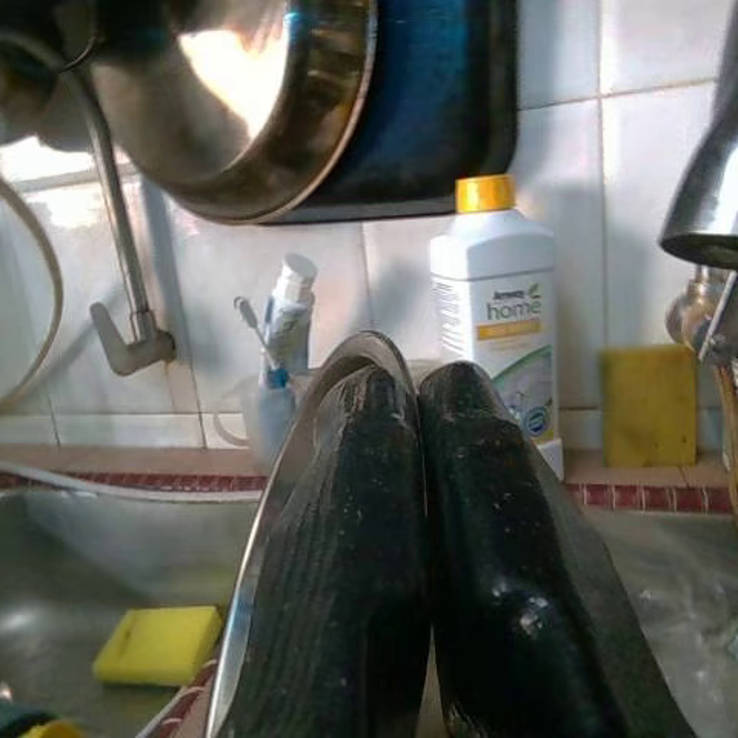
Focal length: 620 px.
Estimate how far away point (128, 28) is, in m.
0.459
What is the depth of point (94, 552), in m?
0.581
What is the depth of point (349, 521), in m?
0.061
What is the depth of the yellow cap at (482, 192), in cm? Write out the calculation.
Actual span ≈ 3.7 cm
Edges: (457, 195), (514, 190)
Span in the image = √((514 - 457)² + (195 - 190)²) = 57 px
Depth = focal length × actual span / span in the image = 620 × 3.7 / 57 = 40.2 cm
